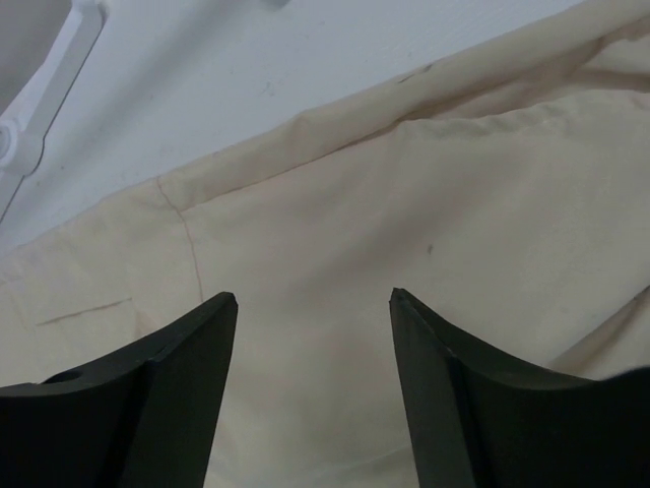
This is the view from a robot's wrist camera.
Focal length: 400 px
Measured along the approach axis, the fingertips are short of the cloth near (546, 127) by 6.7 cm.
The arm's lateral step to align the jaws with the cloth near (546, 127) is 10.0 cm right.
